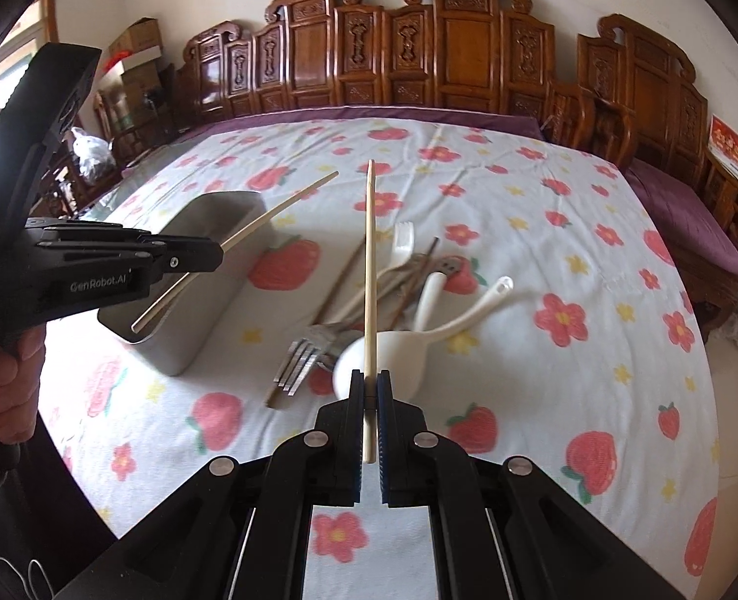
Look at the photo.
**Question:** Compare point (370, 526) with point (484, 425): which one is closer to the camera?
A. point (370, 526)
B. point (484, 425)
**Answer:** A. point (370, 526)

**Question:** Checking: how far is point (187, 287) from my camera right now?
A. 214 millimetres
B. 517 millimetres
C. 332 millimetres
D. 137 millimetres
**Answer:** A. 214 millimetres

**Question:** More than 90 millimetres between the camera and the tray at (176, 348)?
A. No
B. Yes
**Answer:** B. Yes

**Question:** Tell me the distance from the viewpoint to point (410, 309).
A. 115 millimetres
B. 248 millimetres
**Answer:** B. 248 millimetres

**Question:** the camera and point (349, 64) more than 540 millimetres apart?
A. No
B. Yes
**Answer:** B. Yes

